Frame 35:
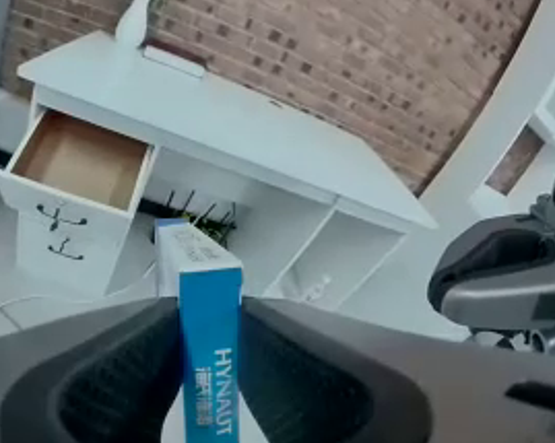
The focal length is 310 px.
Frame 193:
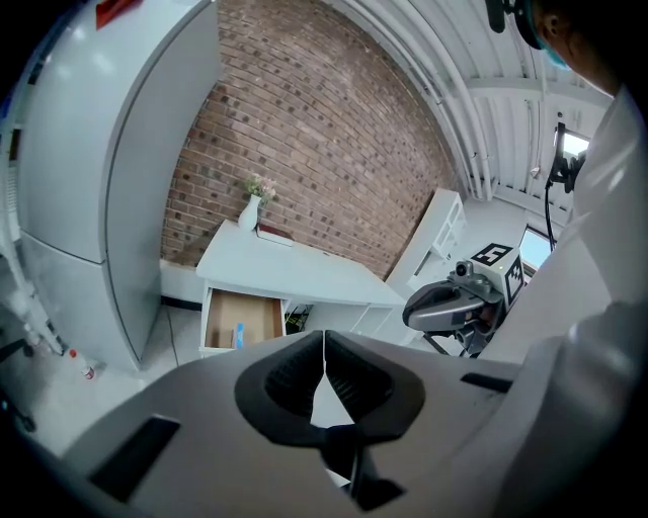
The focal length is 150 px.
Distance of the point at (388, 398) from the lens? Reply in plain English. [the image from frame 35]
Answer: The camera is separated from the point at (388, 398) by 6.3 centimetres.
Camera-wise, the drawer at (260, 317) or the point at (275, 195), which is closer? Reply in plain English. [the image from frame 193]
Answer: Measured from the camera, the closer of the drawer at (260, 317) and the point at (275, 195) is the drawer at (260, 317).
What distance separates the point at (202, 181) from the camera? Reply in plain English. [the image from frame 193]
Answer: The camera is separated from the point at (202, 181) by 71.7 centimetres.
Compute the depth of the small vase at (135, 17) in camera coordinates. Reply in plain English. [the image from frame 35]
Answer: Relative to the camera, the small vase at (135, 17) sits at a depth of 85.6 centimetres.
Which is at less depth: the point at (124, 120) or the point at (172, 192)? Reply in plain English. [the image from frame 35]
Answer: Comparing how far the point at (124, 120) and the point at (172, 192) are from the camera, the nearer is the point at (124, 120).
